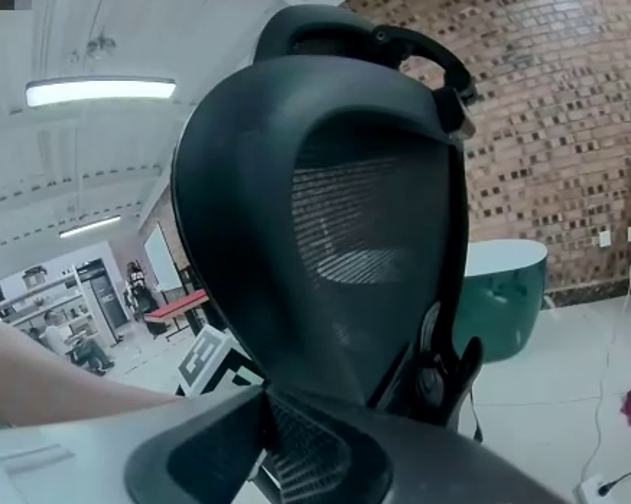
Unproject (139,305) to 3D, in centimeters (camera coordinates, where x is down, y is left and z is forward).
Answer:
(98.6, 337.6, 323.2)

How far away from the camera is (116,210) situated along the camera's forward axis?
3420mm

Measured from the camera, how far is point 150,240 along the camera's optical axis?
99.39 inches

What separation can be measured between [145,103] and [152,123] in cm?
44.6

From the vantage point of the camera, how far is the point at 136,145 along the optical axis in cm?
219.6

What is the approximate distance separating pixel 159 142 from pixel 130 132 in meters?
0.548

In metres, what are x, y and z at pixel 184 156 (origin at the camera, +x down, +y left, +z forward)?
(-0.036, 0.045, 0.066)

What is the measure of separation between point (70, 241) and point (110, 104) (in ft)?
11.053

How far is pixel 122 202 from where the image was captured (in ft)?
10.994

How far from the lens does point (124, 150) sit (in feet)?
7.037

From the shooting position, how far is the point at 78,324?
7.594 feet

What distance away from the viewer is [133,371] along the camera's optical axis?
1.907 metres

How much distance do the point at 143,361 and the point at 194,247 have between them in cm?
348.6

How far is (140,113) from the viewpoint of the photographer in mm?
1605

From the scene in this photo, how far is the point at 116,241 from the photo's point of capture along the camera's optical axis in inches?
137.87

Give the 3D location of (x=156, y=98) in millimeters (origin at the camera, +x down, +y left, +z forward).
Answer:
(-1770, 1622, 1750)

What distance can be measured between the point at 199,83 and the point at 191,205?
282.9cm
